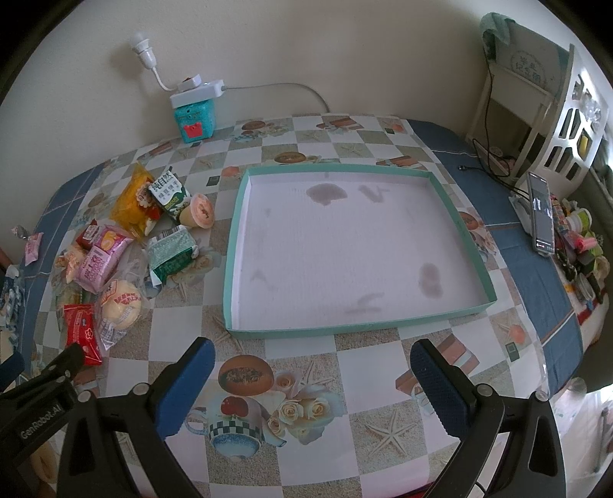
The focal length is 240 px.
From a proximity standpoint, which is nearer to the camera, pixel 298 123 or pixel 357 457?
pixel 357 457

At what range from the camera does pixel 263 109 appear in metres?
0.46

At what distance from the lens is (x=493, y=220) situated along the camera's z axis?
1.049 ft

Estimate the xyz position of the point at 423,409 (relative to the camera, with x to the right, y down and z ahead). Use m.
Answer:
(0.106, 0.131, 0.175)

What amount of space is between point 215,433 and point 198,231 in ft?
0.79

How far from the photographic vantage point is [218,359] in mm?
204

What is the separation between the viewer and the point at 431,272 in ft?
0.84

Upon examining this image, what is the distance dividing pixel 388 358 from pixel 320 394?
7.3 centimetres

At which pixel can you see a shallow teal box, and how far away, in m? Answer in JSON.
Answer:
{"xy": [454, 214], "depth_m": 0.284}

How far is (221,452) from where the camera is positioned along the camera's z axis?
0.506 feet

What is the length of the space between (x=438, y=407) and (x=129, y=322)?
0.28m

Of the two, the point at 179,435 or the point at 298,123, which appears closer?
the point at 179,435

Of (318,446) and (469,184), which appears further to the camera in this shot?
(469,184)

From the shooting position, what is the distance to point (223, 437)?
0.16 m

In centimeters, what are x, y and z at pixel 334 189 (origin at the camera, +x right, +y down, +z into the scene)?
(3.4, -11.6, 32.6)

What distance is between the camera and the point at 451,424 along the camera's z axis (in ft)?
0.20

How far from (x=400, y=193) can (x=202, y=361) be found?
34.0 centimetres

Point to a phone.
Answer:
(540,213)

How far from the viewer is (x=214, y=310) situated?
0.23 meters
